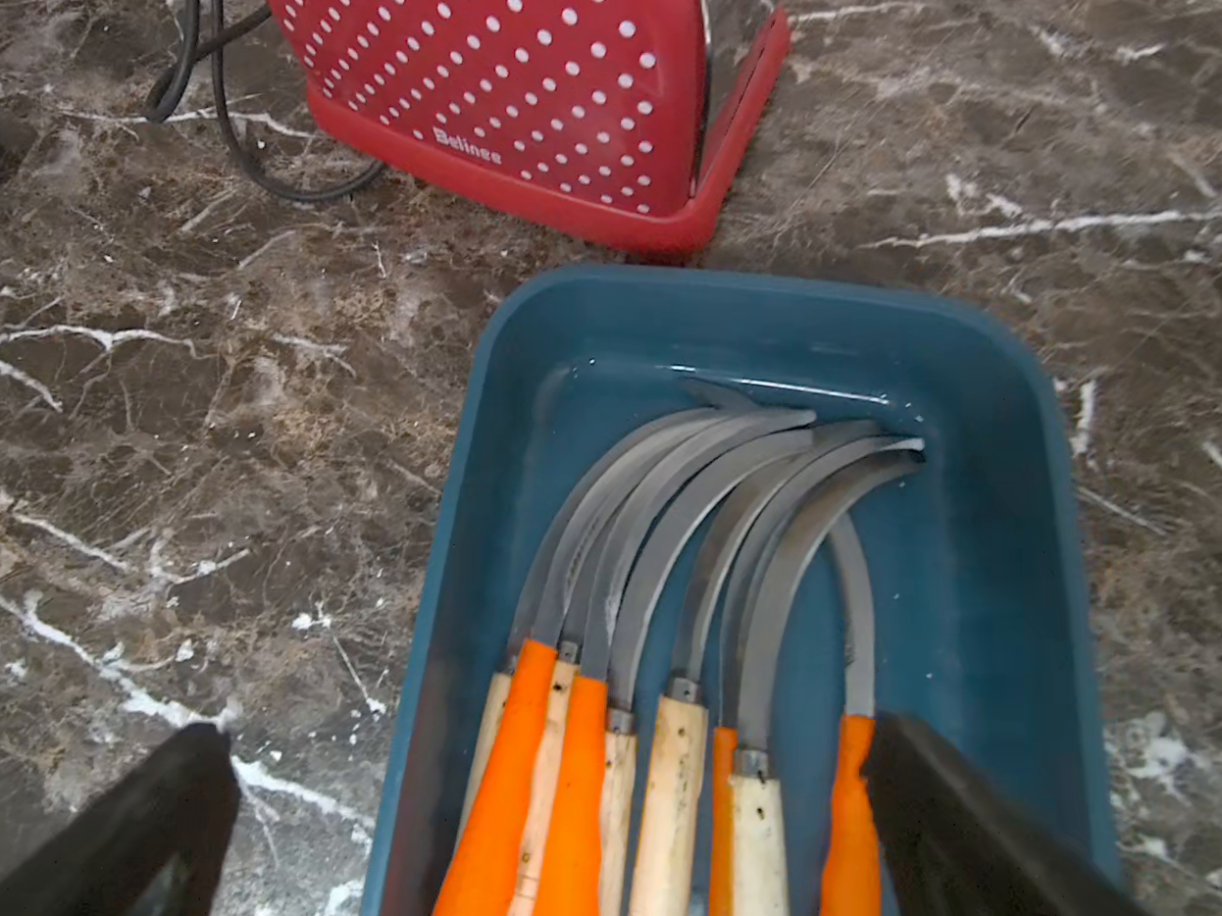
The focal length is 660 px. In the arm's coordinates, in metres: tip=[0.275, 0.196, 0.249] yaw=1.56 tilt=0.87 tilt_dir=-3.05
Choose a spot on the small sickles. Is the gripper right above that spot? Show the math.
Small sickles: at (650, 576)
Where the gripper would land: (611, 708)
Offset right in the image ≈ 0.020 m
Offset up in the image ≈ 0.054 m
Image right, in the arm's axes = (cos(yaw), sin(yaw)) = (cos(1.56), sin(1.56)) = (0.011, 1.000)
Image up, in the arm's axes = (-sin(yaw), cos(yaw)) = (-1.000, 0.011)
Move = offset right × image right + offset up × image up = 0.020 × (0.011, 1.000) + 0.054 × (-1.000, 0.011) = (-0.054, 0.021) m
Goal = tip + move = (0.275, 0.196) + (-0.054, 0.021) = (0.221, 0.217) m
Distance to move = √((-0.054)² + 0.021²) = 0.058 m
Lined up (within 0.02 m)? 0.058 ≥ 0.02, so no
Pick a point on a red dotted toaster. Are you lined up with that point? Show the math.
Red dotted toaster: at (479, 30)
Where the gripper would land: (611, 708)
Offset right in the image ≈ -0.047 m
Offset up in the image ≈ 0.257 m
Image right, in the arm's axes = (cos(yaw), sin(yaw)) = (cos(1.56), sin(1.56)) = (0.011, 1.000)
Image up, in the arm's axes = (-sin(yaw), cos(yaw)) = (-1.000, 0.011)
Move = offset right × image right + offset up × image up = -0.047 × (0.011, 1.000) + 0.257 × (-1.000, 0.011) = (-0.258, -0.044) m
Goal = tip + move = (0.275, 0.196) + (-0.258, -0.044) = (0.017, 0.152) m
Distance to move = √((-0.258)² + (-0.044)²) = 0.262 m
Lined up (within 0.02 m)? 0.262 ≥ 0.02, so no
